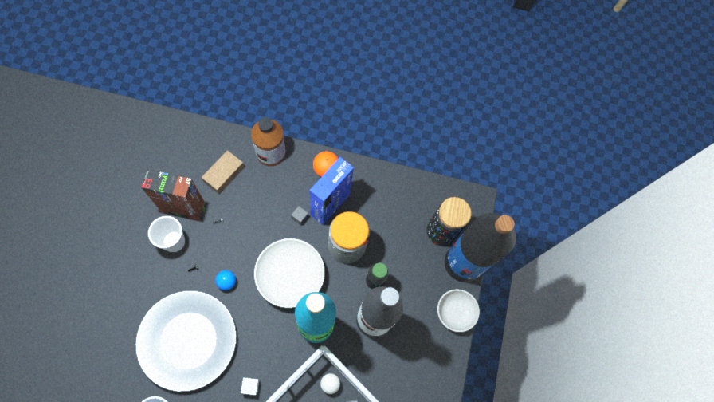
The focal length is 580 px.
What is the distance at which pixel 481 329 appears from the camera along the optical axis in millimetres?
1975

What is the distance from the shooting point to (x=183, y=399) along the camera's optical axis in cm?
118.0

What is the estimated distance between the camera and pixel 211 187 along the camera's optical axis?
1312mm

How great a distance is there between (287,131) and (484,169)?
74.8 cm

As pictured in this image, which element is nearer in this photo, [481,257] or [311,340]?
[481,257]

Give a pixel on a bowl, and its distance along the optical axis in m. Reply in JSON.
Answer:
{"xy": [458, 310], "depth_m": 1.270}

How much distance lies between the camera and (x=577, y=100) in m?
2.289

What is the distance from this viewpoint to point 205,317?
4.039 feet

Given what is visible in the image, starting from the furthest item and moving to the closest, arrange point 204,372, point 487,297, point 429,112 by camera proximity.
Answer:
point 429,112
point 487,297
point 204,372

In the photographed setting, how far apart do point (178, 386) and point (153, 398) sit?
0.230 feet

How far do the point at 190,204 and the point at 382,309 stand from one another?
1.505 feet

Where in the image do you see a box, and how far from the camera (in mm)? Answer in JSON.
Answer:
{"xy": [174, 195], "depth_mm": 1144}

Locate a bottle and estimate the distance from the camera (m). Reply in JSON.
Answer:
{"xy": [379, 311], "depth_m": 1.032}

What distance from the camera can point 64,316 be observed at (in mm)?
1218

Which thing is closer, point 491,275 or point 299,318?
point 299,318

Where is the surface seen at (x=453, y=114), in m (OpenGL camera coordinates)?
(0.372, 0.332, -2.234)

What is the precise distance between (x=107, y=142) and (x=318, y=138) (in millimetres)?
930

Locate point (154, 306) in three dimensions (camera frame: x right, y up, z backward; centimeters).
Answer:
(-42.1, -22.0, -121.2)

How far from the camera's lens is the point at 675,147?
2250 mm

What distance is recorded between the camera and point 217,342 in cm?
121.5

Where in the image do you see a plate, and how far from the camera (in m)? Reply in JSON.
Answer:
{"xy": [186, 340], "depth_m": 1.213}
